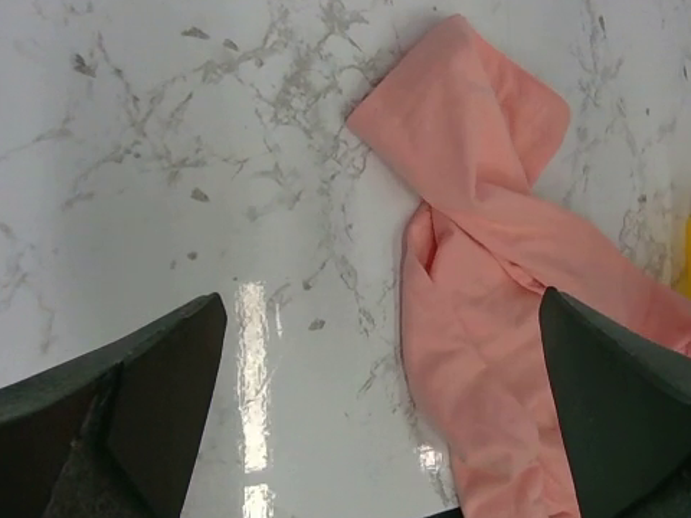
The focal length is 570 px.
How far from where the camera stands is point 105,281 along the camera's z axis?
0.298 meters

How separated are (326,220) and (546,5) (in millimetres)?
270

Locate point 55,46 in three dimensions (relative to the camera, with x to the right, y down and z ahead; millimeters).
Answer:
(-145, -106, 286)

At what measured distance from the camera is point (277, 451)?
34.1 cm

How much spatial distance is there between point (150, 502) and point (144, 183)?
0.227 meters

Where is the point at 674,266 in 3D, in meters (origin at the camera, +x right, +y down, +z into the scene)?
(0.317, 0.008, 0.521)

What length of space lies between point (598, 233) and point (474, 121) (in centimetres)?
16.1

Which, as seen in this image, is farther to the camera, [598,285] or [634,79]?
[634,79]

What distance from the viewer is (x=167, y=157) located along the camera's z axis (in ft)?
1.021

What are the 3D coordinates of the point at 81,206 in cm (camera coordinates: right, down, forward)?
(-13.3, -2.7, 29.3)

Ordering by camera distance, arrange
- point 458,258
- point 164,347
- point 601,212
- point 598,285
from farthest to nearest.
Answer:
1. point 601,212
2. point 598,285
3. point 458,258
4. point 164,347

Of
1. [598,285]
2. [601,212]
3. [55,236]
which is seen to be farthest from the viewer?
[601,212]

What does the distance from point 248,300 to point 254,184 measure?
0.067m

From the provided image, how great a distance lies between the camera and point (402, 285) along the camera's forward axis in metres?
0.376

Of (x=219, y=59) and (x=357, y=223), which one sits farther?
(x=357, y=223)

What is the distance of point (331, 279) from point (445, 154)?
109mm

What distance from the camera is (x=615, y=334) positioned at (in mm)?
106

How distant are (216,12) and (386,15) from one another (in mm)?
116

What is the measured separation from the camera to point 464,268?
1.285ft

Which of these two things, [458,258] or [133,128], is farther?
[458,258]

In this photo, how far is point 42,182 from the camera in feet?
0.933

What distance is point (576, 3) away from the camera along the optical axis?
18.09 inches

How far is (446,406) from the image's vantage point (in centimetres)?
37.1
